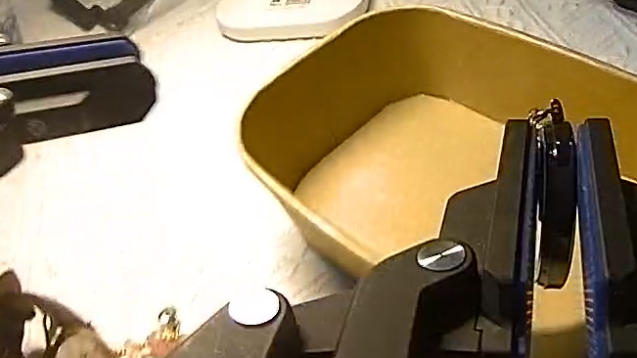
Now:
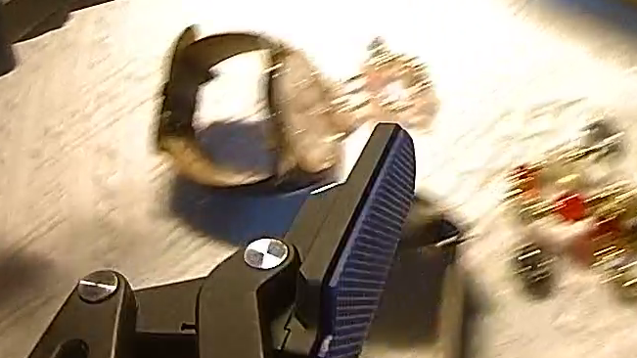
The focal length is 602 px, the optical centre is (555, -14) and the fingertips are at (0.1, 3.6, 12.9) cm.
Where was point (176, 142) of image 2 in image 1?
out of view
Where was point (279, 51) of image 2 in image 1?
[62, 327]
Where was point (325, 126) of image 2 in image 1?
out of view
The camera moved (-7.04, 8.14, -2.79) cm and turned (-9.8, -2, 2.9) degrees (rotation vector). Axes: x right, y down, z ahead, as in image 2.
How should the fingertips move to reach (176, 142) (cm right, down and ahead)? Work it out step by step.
Same point in image 1: out of view, so can't triangulate
Depth ≈ 17.9 cm
Right of the camera ≈ -13.5 cm
Down from the camera ≈ 5.6 cm
From the fingertips = (right, down, depth) - fingertips = (-13.5, 5.6, 17.9) - (0.1, 3.6, 12.9) = (-13.6, 2.0, 5.0) cm
Between the fingers? no
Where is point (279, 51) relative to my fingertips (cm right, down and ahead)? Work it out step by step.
Same point in image 1: (62, 327)
Lens distortion: too large to triangulate
Depth ≈ 17.8 cm
Right of the camera ≈ -8.8 cm
Down from the camera ≈ 2.1 cm
From the fingertips = (right, down, depth) - fingertips = (-8.8, 2.1, 17.8) - (0.1, 3.6, 12.9) = (-8.9, -1.5, 4.9) cm
Between the fingers? no
